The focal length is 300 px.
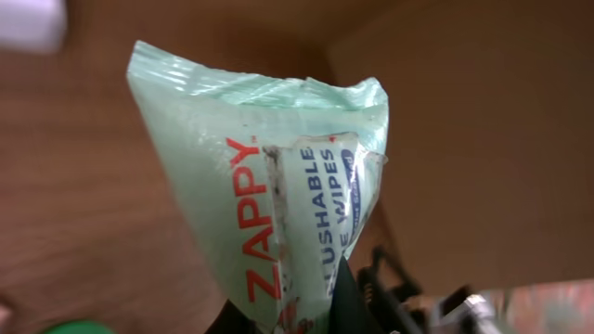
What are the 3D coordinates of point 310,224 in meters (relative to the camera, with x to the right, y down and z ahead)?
(0.003, 0.013, 0.071)

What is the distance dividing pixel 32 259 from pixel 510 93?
3.007 ft

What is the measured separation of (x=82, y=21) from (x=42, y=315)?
344mm

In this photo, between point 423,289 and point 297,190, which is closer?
point 297,190

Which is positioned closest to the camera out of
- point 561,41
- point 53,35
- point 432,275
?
point 53,35

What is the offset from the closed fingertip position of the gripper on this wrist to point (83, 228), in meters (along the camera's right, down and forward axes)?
(-0.223, 0.030, 0.216)

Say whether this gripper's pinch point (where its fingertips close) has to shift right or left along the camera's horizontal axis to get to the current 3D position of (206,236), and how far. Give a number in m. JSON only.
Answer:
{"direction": "left", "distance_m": 0.021}

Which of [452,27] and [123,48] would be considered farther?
[452,27]

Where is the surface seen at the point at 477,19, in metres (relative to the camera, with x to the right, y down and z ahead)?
(0.447, -0.371, 0.744)

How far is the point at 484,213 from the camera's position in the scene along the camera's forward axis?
77.2 cm

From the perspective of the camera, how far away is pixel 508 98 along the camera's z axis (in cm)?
72.4

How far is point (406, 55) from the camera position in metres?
0.843

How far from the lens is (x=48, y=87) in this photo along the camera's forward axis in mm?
330

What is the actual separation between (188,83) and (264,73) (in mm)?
603

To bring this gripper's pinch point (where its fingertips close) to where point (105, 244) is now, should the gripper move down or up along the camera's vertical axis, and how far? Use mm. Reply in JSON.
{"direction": "down", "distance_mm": 49}

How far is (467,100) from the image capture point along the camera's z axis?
0.770 metres

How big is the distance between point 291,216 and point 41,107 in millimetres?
376

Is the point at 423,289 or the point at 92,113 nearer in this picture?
the point at 92,113

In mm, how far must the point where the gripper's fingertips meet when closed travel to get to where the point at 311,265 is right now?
29

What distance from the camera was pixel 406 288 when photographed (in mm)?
393

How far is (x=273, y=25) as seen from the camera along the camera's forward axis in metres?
0.731

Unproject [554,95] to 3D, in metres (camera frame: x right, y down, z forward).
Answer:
(0.582, -0.165, 0.677)

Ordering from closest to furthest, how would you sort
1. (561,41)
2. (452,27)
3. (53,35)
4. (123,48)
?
(53,35) → (123,48) → (561,41) → (452,27)

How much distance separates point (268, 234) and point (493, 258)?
893 mm

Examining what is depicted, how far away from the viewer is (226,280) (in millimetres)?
69

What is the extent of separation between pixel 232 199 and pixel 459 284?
0.927 metres

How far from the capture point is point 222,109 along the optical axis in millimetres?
85
